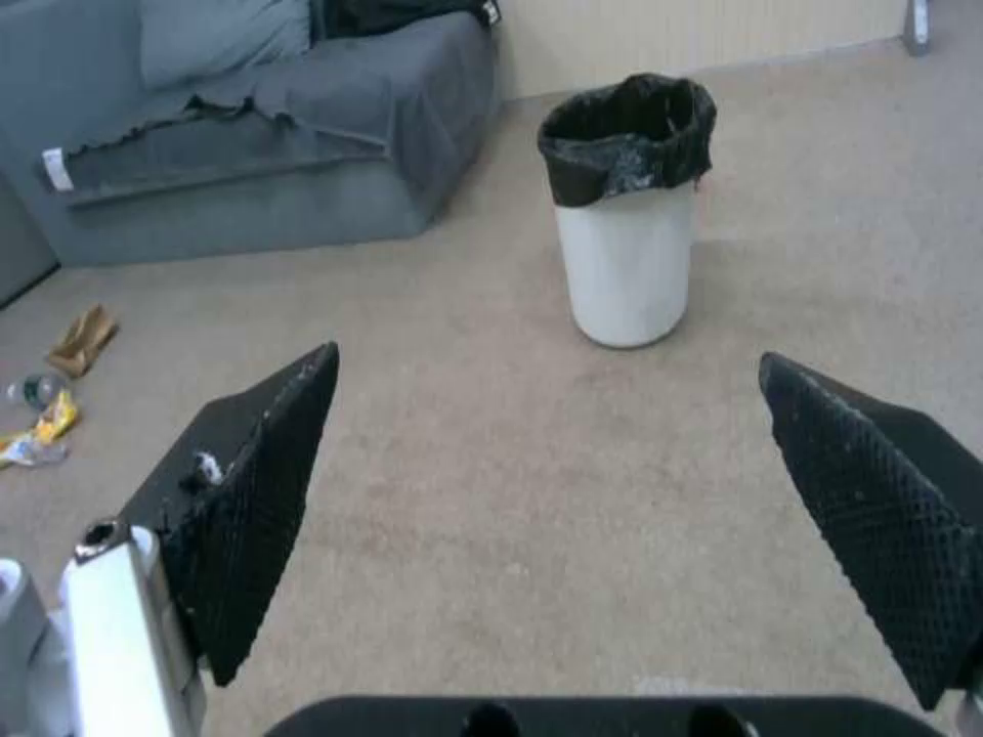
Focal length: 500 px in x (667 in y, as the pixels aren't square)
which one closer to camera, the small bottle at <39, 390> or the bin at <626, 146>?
the bin
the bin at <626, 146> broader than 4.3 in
yep
